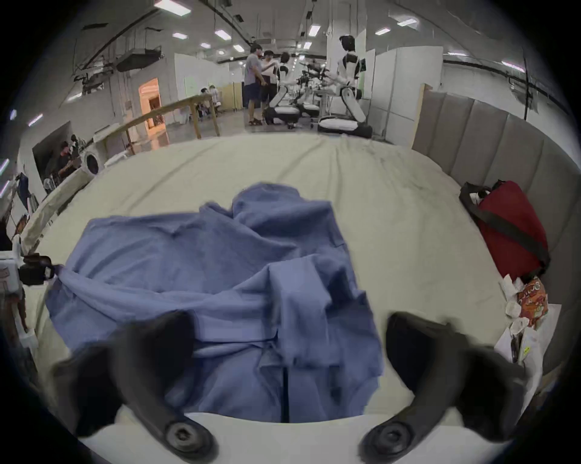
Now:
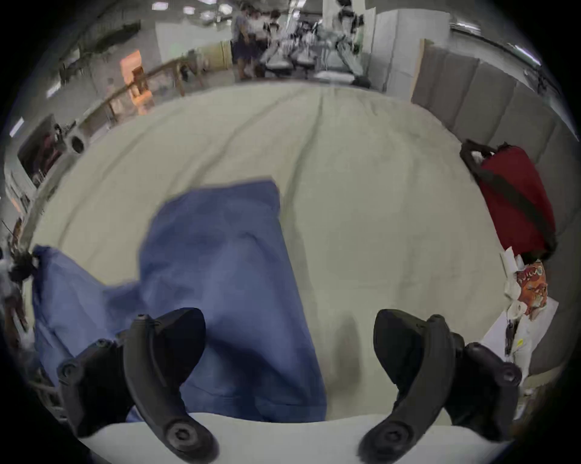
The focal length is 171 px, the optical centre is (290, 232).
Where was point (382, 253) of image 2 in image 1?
[403, 293]
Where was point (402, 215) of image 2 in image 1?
[415, 261]
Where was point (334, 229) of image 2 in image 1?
[367, 277]
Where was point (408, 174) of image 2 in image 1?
[417, 224]
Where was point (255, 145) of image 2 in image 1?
hidden
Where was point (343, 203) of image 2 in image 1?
[370, 255]
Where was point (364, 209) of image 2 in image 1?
[386, 259]
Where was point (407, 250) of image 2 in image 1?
[421, 289]
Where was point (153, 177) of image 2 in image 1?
hidden
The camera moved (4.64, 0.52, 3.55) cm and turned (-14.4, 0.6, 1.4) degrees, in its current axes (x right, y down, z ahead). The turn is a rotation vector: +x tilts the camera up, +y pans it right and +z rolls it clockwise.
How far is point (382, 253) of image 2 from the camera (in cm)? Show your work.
Same point in image 1: (403, 293)
Lens distortion: too large to triangulate
Depth ≈ 14.2 cm
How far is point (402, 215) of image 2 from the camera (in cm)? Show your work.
Same point in image 1: (415, 261)
Lens distortion: too large to triangulate
Depth ≈ 16.5 cm
